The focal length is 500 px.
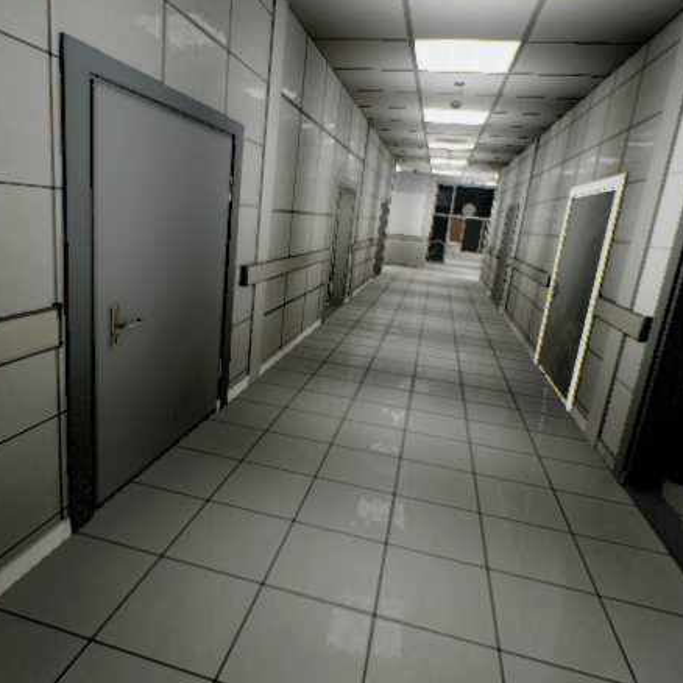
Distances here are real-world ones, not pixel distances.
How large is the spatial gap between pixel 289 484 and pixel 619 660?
1760 mm

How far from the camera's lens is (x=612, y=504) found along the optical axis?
3.34 metres

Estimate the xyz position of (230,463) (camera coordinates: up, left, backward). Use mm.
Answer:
(-786, 729, -3189)

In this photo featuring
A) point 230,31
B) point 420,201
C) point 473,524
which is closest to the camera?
point 473,524

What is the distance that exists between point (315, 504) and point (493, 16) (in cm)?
401

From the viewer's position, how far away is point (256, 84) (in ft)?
12.4

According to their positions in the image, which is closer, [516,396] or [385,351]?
[516,396]

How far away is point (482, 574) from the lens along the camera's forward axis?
2.50 meters

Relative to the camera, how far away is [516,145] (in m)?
10.2

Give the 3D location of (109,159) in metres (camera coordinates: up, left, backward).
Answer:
(0.83, 1.06, -2.19)

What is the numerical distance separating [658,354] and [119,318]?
3.29 m

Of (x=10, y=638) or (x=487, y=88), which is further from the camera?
(x=487, y=88)

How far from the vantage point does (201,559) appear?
2313mm

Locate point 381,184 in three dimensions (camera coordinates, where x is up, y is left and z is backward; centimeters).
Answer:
(387, -94, -1232)

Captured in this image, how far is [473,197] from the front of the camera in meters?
20.8

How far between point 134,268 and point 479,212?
20178 mm

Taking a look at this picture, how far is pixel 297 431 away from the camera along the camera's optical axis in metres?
3.80

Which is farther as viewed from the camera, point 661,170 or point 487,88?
point 487,88

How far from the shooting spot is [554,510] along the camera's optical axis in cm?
317

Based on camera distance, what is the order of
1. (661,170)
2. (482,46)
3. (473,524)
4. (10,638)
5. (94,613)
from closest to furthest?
(10,638), (94,613), (473,524), (661,170), (482,46)

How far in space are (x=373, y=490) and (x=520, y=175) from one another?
31.3 feet

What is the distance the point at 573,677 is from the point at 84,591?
196cm

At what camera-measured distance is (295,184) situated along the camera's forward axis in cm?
521
